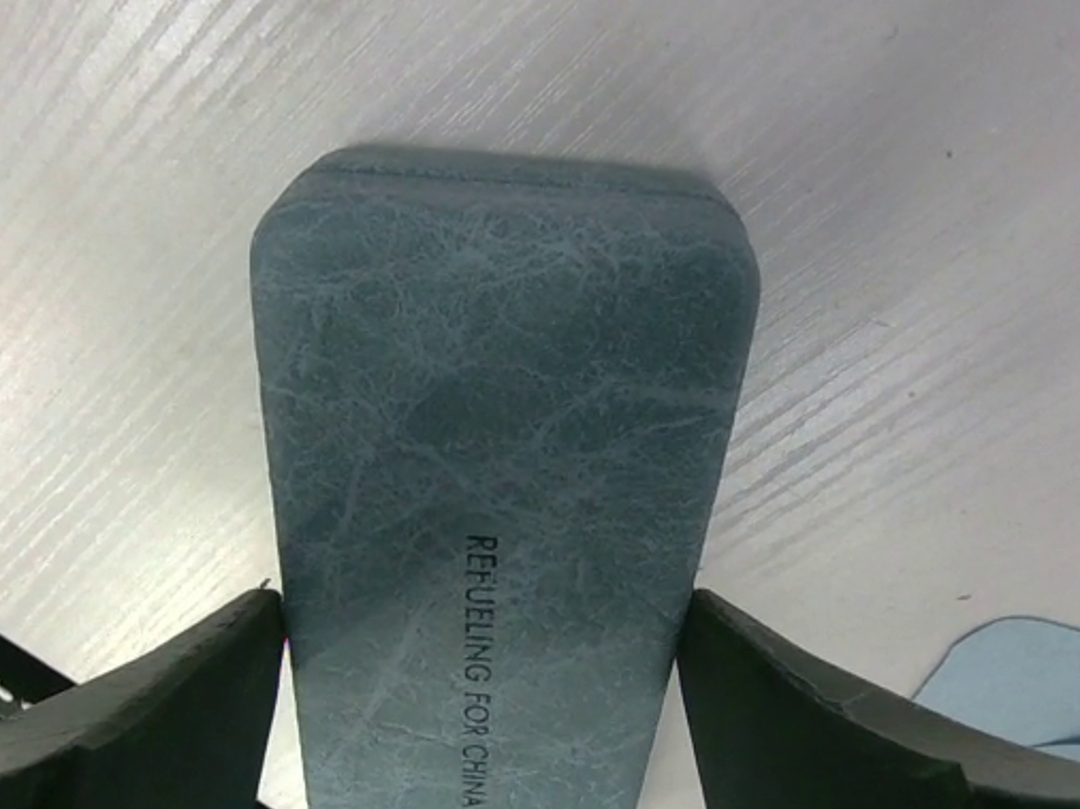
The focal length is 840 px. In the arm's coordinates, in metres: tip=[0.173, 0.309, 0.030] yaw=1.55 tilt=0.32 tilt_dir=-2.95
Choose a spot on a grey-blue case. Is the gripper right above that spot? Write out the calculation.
Grey-blue case: pixel (504, 338)
Spot straight below the gripper: (478, 605)
Error right in the image ~ 0.005 m
Error up in the image ~ 0.054 m
Image right, in the arm's axes = (cos(yaw), sin(yaw)) = (cos(1.55), sin(1.55)) = (0.021, 1.000)
Image up, in the arm's axes = (-sin(yaw), cos(yaw)) = (-1.000, 0.021)
Move = error right * image right + error up * image up = 0.005 * (0.021, 1.000) + 0.054 * (-1.000, 0.021) = (-0.054, 0.006) m
Target = tip + move = (0.173, 0.309) + (-0.054, 0.006) = (0.119, 0.315) m
Length of the move = sqrt((-0.054)**2 + 0.006**2) = 0.054 m
Lined up (within 0.02 m)? 0.054 >= 0.02, so no
